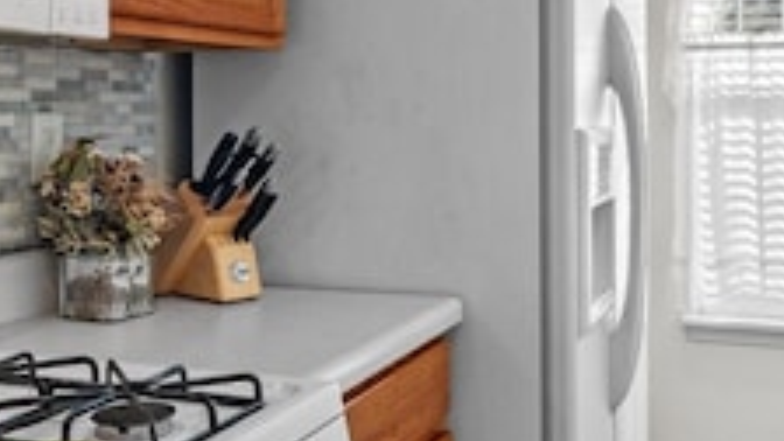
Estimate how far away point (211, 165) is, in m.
2.135
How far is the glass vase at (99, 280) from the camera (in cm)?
185.2
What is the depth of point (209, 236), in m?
2.039
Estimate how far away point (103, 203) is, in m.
1.883
